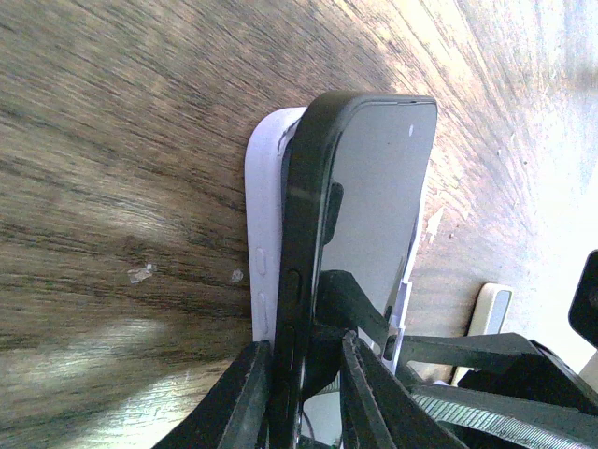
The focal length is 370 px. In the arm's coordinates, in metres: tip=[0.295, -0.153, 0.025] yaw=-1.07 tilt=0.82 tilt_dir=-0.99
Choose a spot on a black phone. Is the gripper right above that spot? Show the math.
Black phone: at (360, 147)
Going straight down, the gripper lands at: (305, 361)
Offset right in the image ≈ 0.017 m
Offset up in the image ≈ 0.054 m
Image right, in the arm's axes = (cos(yaw), sin(yaw)) = (cos(-1.07), sin(-1.07)) = (0.480, -0.877)
Image up, in the arm's axes = (-sin(yaw), cos(yaw)) = (0.877, 0.480)
Move = offset right × image right + offset up × image up = 0.017 × (0.480, -0.877) + 0.054 × (0.877, 0.480) = (0.056, 0.011) m
New position = tip + move = (0.295, -0.153) + (0.056, 0.011) = (0.351, -0.142) m
Length of the move = √(0.056² + 0.011²) = 0.057 m
Lined up (within 0.02 m)? 0.057 ≥ 0.02, so no
